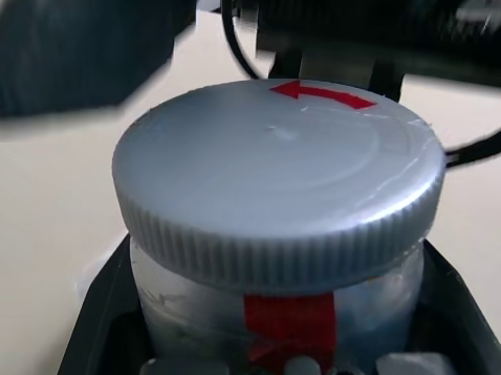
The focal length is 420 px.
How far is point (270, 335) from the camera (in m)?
0.070
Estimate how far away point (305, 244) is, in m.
0.061
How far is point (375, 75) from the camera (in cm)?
13.5
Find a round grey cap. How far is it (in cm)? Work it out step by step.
Location: (269, 186)
Edge pixels: (115, 187), (439, 187)
Size in the image = 439 - 115 = 324 px
Actual size ~ 5.4 cm
Distance = focal length * actual size / size in the image = 420 * 5.4 / 324 = 7.0 cm
